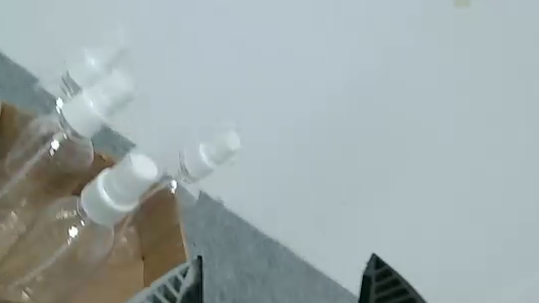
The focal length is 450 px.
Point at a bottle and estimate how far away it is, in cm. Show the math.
Pixel: (67, 242)
Edge pixels: (46, 209), (104, 259)
Size in the image = √((104 − 46)² + (259 − 209)²) = 77 px
Physical size ≈ 4.0 cm
Depth = focal length × physical size ÷ size in the image = 450 × 4.0 ÷ 77 = 23.4 cm
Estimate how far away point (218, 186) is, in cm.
53.7
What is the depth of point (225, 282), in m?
0.38
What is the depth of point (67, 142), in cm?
28.0
